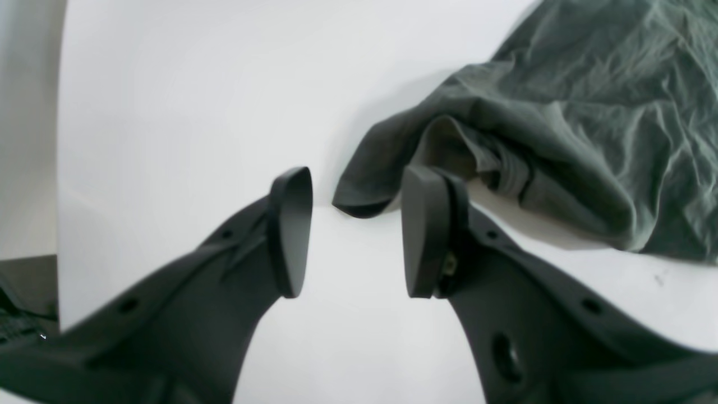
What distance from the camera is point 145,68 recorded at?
0.252m

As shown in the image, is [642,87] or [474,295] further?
[642,87]

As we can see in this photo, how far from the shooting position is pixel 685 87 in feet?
0.911

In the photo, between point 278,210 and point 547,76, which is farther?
point 547,76

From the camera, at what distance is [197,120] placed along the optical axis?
0.252m

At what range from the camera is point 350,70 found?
26.1 centimetres

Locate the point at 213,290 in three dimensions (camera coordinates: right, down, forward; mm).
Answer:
(-35, 19, 70)

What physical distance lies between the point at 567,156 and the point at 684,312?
0.196 meters

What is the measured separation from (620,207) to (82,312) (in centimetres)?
43.3

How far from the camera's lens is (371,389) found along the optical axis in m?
0.247

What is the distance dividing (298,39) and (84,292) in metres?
0.267

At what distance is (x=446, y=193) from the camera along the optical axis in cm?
8.9

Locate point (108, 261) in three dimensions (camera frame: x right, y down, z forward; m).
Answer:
(-0.203, 0.045, 0.239)

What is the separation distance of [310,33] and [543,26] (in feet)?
0.690

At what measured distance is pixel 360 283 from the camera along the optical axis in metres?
0.252

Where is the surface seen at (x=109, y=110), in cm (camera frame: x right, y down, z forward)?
(-21.0, -7.8, 24.7)

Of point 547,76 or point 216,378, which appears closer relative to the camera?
point 216,378

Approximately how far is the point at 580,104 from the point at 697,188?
5.00 inches

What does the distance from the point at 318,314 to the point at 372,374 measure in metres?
0.066

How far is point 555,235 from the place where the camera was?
0.266 m

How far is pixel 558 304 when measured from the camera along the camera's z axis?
58 millimetres
